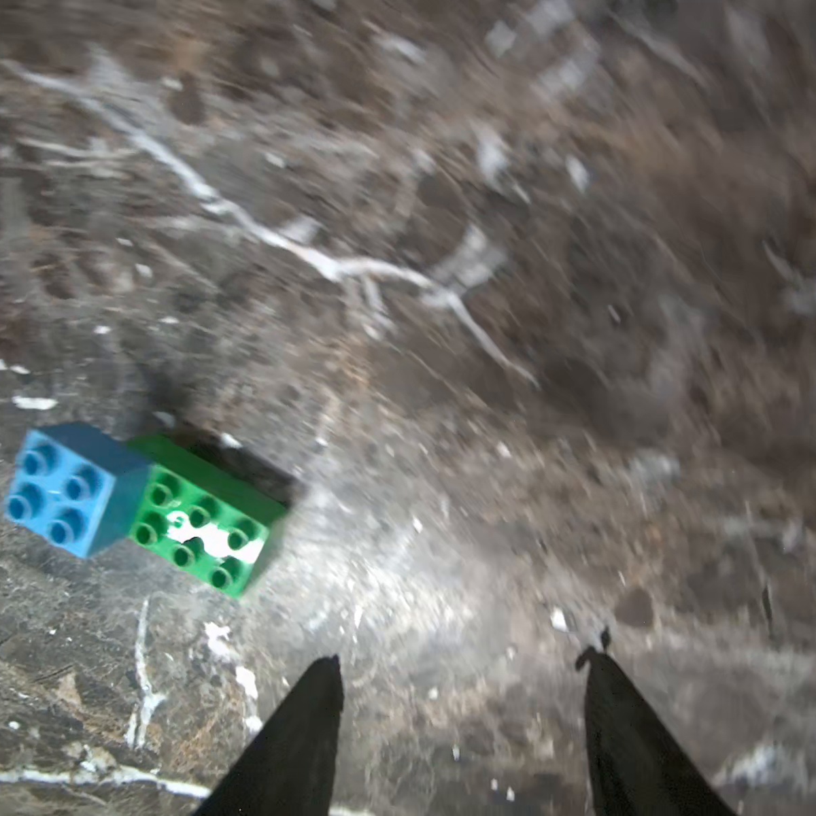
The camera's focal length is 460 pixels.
Are the gripper fingertips closer than 7 cm to the blue-green bricks at pixel (131, 494)? No
